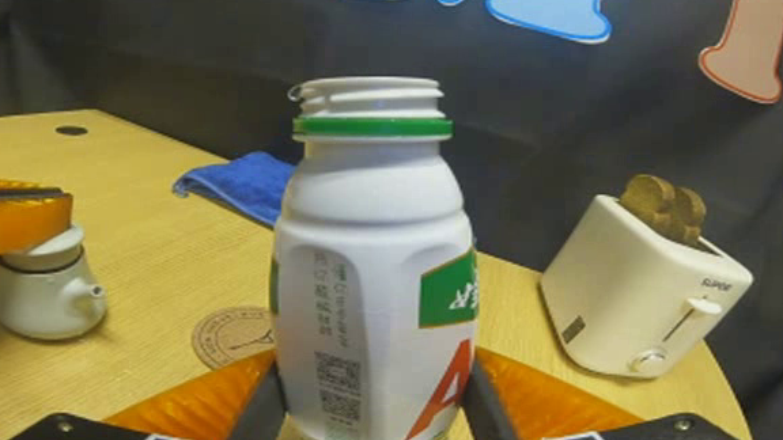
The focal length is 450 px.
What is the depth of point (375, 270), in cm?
9.9
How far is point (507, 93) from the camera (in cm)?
48.4
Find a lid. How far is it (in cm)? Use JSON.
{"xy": [56, 242], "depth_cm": 19.1}
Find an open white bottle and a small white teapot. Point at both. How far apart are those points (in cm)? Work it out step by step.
Open white bottle: at (373, 283), depth ~ 10.0 cm
Small white teapot: at (46, 296), depth ~ 19.1 cm
Difference across the image ~ 16.8 cm
Depth difference = 19.1 - 10.0 = 9.1 cm
Straight-line distance = sqrt(difference across the image**2 + depth difference**2) = sqrt(16.8**2 + 9.1**2) = 19.1 cm
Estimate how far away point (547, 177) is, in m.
0.501
